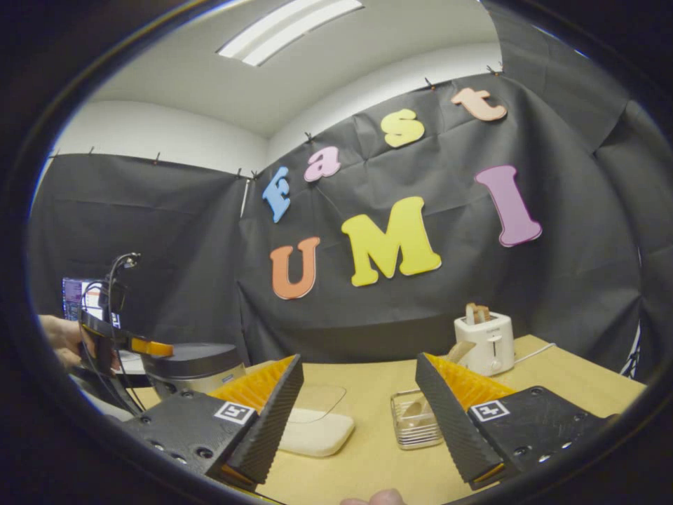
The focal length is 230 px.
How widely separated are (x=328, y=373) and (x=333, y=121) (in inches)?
92.00

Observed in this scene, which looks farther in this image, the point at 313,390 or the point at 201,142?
the point at 201,142

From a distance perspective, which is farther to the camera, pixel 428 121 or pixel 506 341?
pixel 428 121

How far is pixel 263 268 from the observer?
1.266 meters

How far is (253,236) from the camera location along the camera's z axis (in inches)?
54.89

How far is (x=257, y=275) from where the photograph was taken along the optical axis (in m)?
1.266

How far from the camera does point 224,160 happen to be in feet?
6.887

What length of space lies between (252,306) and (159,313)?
0.579 meters

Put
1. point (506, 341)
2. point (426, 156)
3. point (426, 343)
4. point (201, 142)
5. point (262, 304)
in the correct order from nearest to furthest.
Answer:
point (506, 341), point (426, 343), point (426, 156), point (262, 304), point (201, 142)

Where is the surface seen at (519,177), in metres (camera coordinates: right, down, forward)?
(0.610, -0.314, 0.567)

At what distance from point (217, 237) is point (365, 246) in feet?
3.336

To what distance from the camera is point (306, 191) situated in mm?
1226

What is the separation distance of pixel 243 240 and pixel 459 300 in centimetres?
131.0

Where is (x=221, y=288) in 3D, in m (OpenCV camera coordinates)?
(-0.697, 0.228, 1.257)

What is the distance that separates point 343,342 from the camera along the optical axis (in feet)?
2.853

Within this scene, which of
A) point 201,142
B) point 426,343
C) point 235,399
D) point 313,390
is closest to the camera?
point 235,399

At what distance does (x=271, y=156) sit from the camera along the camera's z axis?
2.517 metres

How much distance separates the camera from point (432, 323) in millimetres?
690

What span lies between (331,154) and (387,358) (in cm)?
116.8

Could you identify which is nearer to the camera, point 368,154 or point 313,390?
point 313,390

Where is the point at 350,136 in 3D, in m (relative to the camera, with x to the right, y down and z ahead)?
(0.063, -0.741, 1.142)

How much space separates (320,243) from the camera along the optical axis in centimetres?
107.3

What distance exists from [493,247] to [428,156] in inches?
19.31
